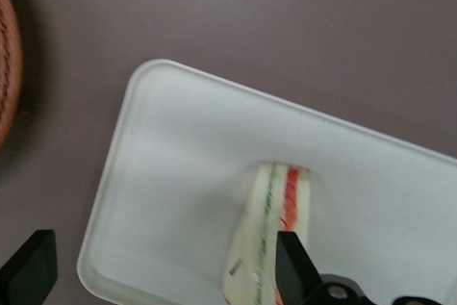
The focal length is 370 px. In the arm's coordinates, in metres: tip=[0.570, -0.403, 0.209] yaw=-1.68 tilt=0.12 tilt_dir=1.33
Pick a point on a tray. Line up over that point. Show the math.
Tray: pixel (407, 219)
Spot straight below the gripper: (208, 138)
Error right in the image ~ 0.191 m
Error up in the image ~ -0.079 m
Image right, in the arm's axes = (cos(yaw), sin(yaw)) = (cos(-1.68), sin(-1.68)) = (-0.109, -0.994)
Image up, in the arm's axes = (-sin(yaw), cos(yaw)) = (0.994, -0.109)
Move = error right * image right + error up * image up = 0.191 * (-0.109, -0.994) + (-0.079) * (0.994, -0.109) = (-0.099, -0.181) m
New position = tip + move = (0.570, -0.403) + (-0.099, -0.181) = (0.471, -0.584) m
Length of the move = sqrt((-0.099)**2 + (-0.181)**2) = 0.206 m
Lined up already (within 0.02 m)? 0.206 >= 0.02, so no
